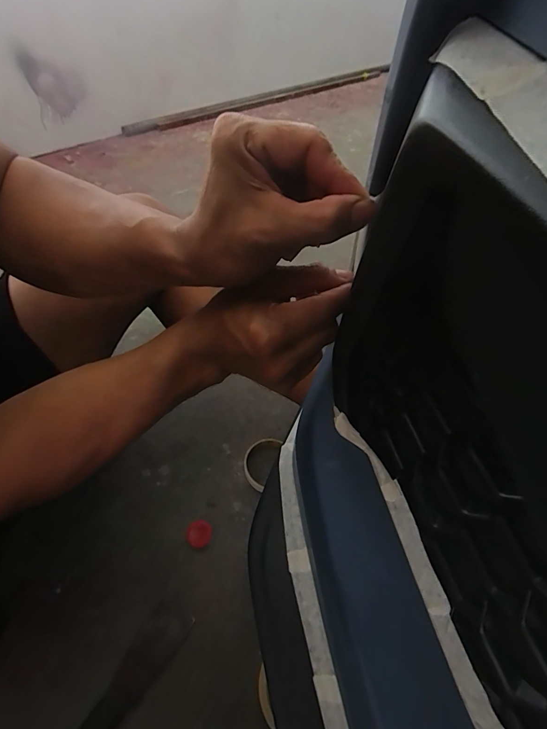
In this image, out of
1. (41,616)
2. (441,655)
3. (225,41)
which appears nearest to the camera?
(441,655)

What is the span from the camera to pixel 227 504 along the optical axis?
0.49 metres

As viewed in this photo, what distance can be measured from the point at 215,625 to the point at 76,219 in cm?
44.6

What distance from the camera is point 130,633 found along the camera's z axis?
0.38 metres

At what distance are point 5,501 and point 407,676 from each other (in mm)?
284

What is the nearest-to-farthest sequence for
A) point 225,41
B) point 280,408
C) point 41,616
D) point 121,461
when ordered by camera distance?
point 41,616 → point 121,461 → point 280,408 → point 225,41

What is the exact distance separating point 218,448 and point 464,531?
15.90 inches

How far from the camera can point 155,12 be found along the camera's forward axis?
4.250 feet

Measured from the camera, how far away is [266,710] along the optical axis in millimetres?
341

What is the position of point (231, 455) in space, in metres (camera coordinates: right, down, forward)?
(-0.067, 0.147, 0.537)

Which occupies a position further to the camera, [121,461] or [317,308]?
[121,461]

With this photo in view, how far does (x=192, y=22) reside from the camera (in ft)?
4.56

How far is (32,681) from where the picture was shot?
34.0 cm

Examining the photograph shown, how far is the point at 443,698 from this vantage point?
0.18 meters

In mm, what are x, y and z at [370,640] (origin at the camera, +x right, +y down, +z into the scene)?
(59, 169, 201)

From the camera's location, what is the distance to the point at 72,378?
27.3cm

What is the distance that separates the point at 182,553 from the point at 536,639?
1.314ft

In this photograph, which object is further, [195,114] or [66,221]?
[195,114]

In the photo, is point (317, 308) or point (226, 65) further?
point (226, 65)

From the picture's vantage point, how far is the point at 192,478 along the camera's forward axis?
1.676 feet

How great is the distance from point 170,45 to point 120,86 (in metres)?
0.26

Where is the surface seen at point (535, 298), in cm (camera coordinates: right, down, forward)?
(9.2, -2.2, 12.7)

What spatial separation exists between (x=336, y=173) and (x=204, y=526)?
1.436 feet
